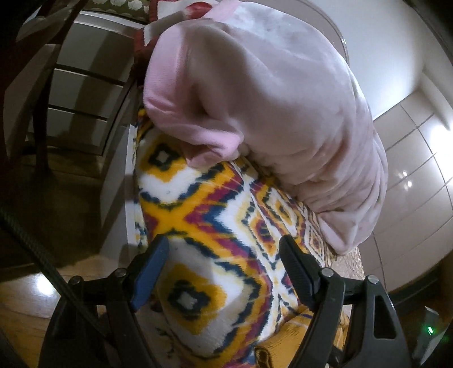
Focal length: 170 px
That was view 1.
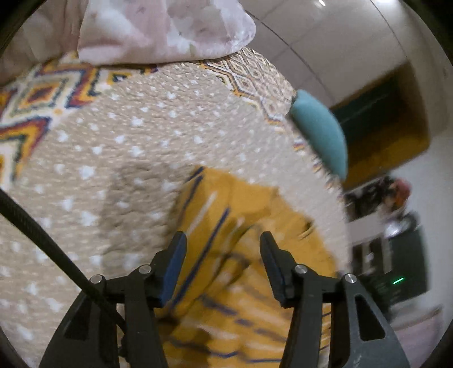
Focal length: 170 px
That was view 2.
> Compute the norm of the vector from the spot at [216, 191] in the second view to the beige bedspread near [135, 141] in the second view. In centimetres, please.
11.6 cm.
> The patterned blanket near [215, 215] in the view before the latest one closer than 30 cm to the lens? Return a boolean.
True
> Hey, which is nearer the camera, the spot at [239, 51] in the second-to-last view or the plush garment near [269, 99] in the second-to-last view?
The spot at [239, 51] in the second-to-last view.
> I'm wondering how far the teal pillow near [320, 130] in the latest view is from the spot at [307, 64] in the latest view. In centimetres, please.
141.5 cm.
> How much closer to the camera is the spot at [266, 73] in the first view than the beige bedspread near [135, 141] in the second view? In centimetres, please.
5.0 cm.
